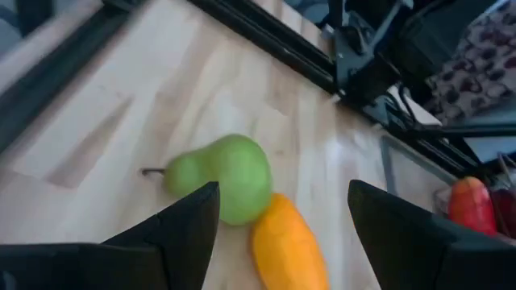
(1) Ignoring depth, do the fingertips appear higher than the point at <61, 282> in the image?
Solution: Yes
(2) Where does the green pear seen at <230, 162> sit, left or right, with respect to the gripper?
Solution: Left
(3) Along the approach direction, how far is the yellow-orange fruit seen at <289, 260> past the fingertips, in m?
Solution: 0.071 meters
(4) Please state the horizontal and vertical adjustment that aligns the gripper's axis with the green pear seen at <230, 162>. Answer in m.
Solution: Left 0.035 meters / down 0.028 meters
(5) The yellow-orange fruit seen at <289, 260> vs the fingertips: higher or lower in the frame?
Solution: Lower
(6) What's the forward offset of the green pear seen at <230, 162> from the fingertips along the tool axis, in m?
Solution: 0.098 meters
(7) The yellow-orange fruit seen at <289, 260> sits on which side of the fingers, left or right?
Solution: Right
